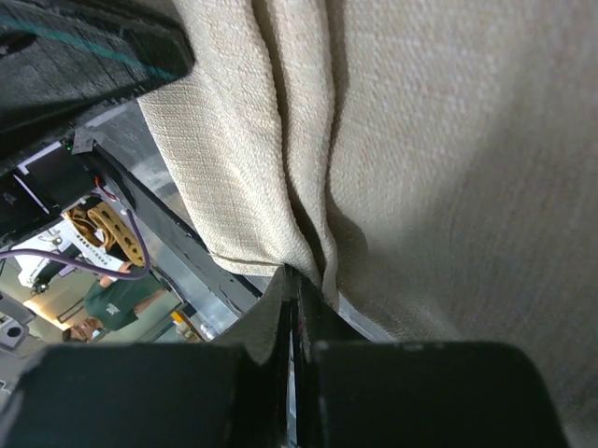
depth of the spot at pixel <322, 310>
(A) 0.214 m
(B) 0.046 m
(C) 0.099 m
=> C
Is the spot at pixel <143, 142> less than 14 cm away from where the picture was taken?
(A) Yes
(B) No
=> B
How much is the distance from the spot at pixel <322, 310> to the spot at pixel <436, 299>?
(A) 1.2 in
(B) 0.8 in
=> A
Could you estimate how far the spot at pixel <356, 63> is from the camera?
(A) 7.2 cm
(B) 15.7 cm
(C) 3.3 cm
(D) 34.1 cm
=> A
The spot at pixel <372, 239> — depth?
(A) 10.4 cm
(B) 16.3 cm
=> A
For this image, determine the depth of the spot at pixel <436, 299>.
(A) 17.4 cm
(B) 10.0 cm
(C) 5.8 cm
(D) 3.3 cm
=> B
